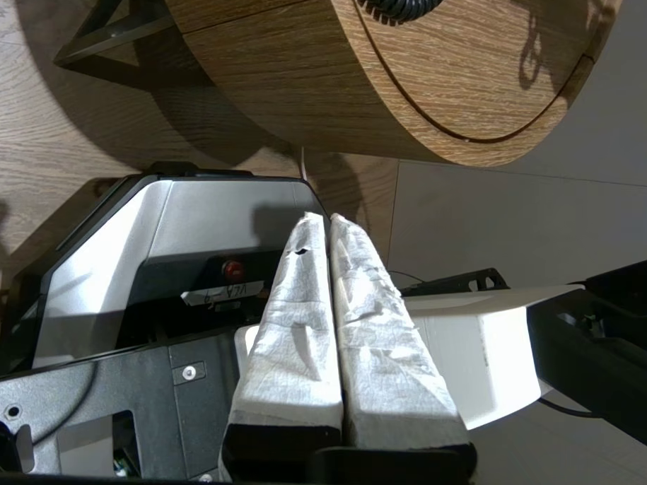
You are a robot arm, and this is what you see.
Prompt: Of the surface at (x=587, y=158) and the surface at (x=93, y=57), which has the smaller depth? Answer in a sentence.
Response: Pretty sure it's the surface at (x=93, y=57).

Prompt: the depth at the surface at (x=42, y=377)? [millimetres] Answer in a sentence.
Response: The camera is 309 mm from the surface at (x=42, y=377).

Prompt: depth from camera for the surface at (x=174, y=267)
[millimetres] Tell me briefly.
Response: About 624 mm.

